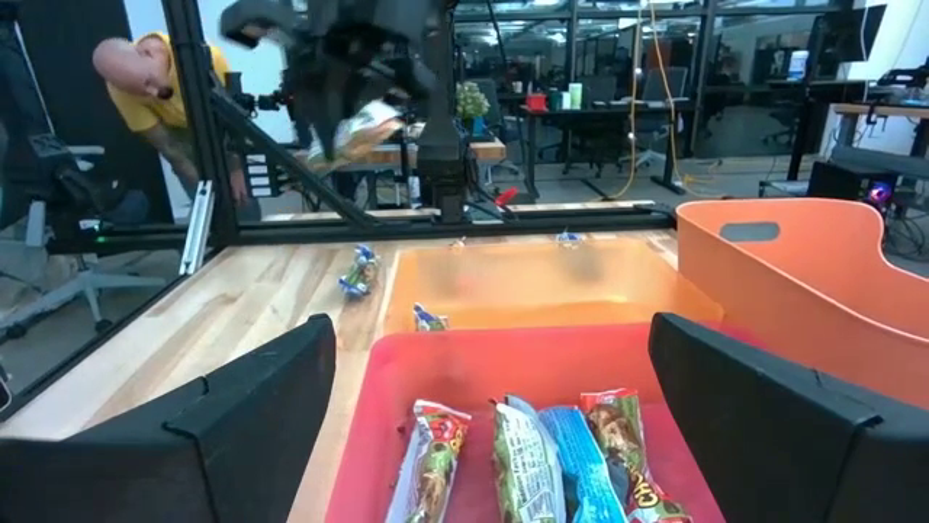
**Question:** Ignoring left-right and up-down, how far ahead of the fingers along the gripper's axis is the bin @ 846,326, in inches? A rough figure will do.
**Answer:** 5

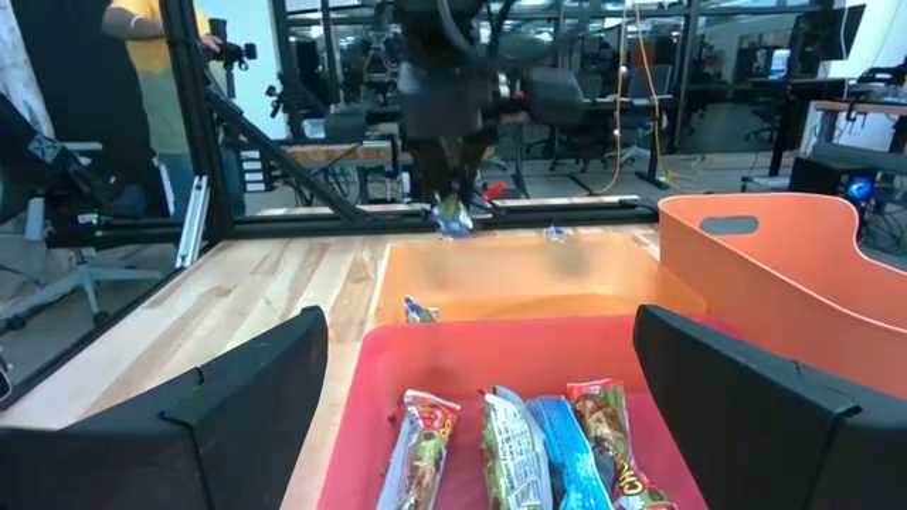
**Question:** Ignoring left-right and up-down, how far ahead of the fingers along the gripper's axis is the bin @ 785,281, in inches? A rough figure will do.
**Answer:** 6

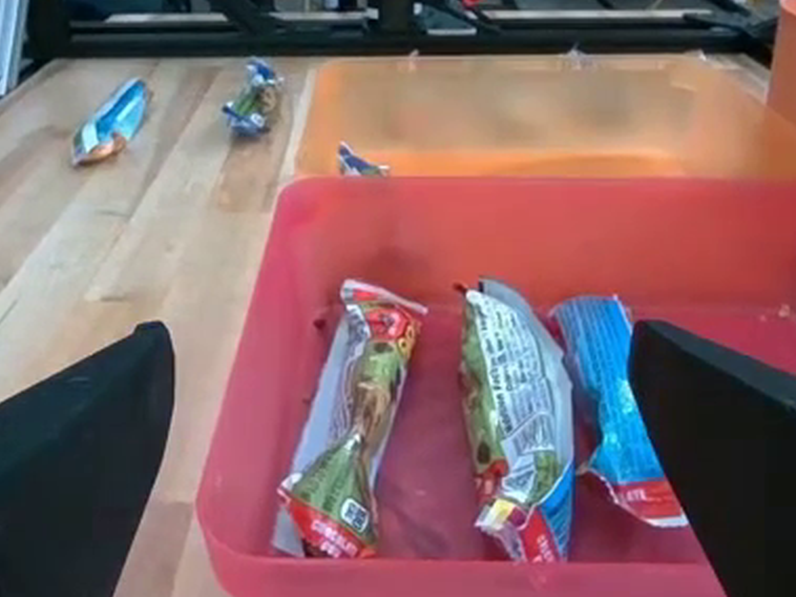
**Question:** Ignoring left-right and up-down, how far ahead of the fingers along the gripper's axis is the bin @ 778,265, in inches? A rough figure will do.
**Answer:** 8

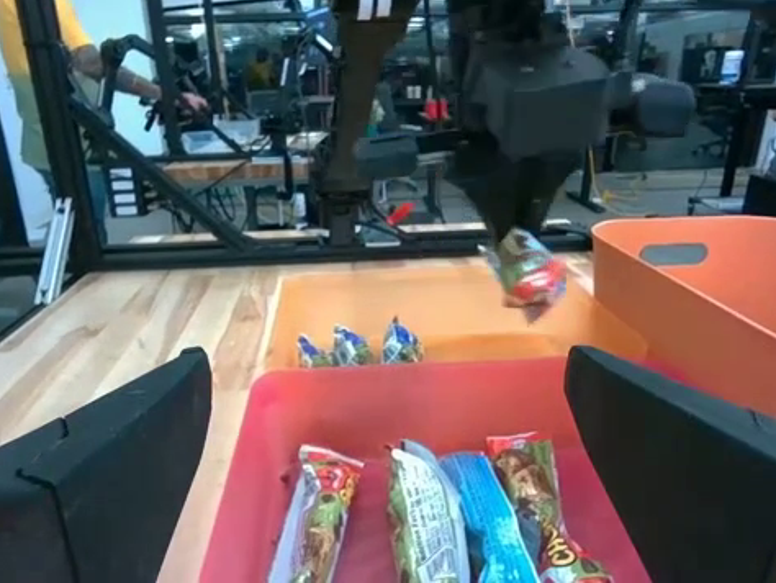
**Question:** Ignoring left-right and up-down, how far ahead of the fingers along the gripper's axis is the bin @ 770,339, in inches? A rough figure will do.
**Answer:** 5

